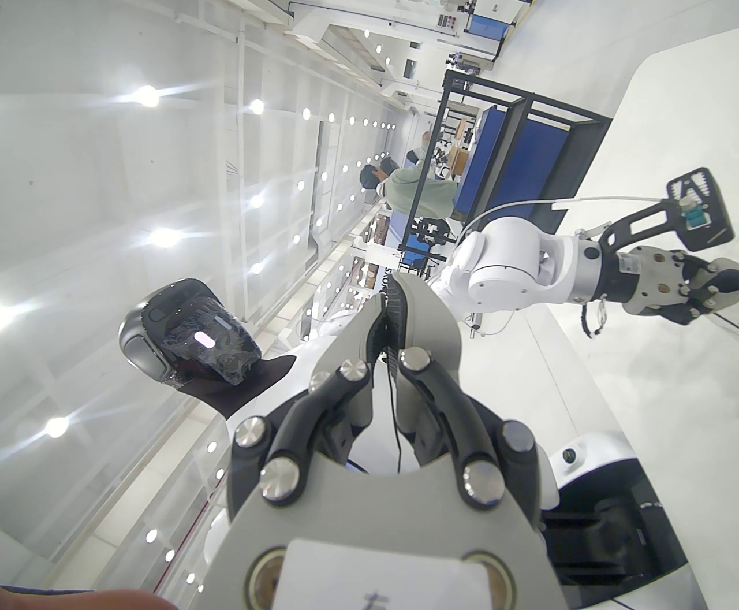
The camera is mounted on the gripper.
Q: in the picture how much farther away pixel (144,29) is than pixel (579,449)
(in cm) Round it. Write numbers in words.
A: one hundred seventy-six centimetres
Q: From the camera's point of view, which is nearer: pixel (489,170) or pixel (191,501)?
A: pixel (489,170)
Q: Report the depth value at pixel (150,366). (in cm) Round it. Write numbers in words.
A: forty-eight centimetres
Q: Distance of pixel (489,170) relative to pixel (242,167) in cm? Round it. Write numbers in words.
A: three hundred ninety centimetres
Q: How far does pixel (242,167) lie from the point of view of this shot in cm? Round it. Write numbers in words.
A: four hundred fifteen centimetres
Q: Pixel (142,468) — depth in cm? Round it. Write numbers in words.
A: three hundred fifty-five centimetres
